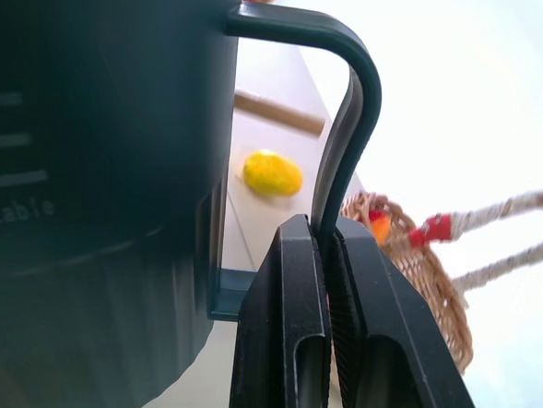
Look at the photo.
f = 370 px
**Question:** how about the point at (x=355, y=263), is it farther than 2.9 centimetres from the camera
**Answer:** yes

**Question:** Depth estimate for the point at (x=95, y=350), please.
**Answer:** I'd say 8.3 centimetres.

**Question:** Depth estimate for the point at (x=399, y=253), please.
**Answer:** The camera is 30.7 centimetres from the point at (x=399, y=253).

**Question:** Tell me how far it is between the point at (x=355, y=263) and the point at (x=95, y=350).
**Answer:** Around 6.2 centimetres, point to point.

